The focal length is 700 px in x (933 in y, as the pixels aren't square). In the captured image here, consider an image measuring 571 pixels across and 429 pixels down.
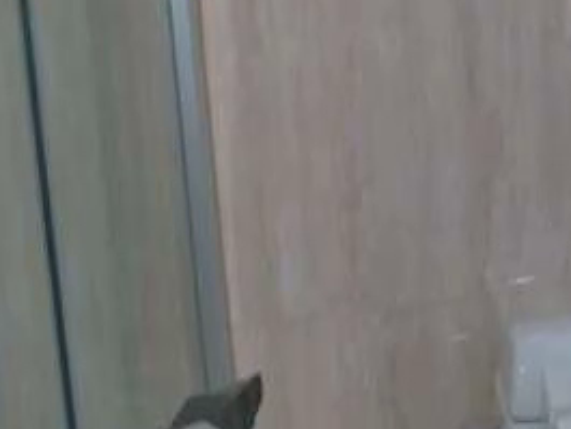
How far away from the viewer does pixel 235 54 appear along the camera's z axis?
955 mm

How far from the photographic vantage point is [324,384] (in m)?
0.959

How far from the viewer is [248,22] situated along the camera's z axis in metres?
0.950

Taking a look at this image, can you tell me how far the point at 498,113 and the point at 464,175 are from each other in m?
0.079

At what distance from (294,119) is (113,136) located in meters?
0.259

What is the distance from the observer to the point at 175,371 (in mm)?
928

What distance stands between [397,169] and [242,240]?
0.722 ft

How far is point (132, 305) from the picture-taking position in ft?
2.650

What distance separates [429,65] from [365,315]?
267 millimetres

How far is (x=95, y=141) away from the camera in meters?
0.721

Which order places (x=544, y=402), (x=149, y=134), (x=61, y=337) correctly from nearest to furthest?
(x=61, y=337) < (x=544, y=402) < (x=149, y=134)

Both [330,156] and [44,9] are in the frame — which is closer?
[44,9]

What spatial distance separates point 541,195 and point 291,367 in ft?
1.250

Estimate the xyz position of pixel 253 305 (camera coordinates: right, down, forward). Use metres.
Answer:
(-0.042, 0.091, 0.968)

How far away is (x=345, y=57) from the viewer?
0.934 meters

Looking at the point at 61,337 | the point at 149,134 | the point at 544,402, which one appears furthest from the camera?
the point at 149,134

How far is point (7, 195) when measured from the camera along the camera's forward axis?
559mm

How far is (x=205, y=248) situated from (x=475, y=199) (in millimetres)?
365

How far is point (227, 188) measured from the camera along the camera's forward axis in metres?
0.967

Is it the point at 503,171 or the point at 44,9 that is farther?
the point at 503,171

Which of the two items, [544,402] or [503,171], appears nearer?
[544,402]

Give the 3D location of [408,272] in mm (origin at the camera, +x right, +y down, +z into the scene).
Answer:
(164, 59, 936)

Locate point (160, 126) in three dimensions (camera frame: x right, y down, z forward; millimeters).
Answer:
(-153, -83, 904)
